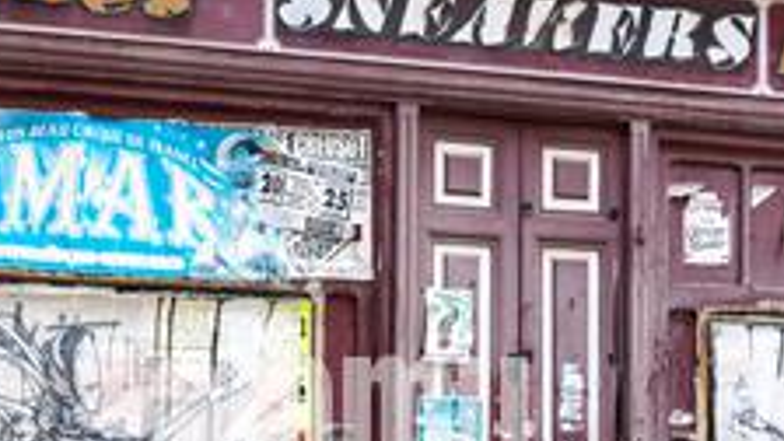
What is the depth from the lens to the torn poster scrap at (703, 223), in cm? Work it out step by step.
Edges: (706, 189), (706, 266)
Real span across the view ~ 30.5 cm
Span in the image = 266 - 189 = 77 px
Focal length ~ 2090 px
Depth = focal length * real span / span in the image = 2090 * 30.5 / 77 = 827.9 cm
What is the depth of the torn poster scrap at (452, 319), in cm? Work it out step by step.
Edges: (449, 287), (449, 361)
Real span across the view ~ 27.9 cm
Span in the image = 361 - 287 = 74 px
Depth = focal length * real span / span in the image = 2090 * 27.9 / 74 = 788.0 cm
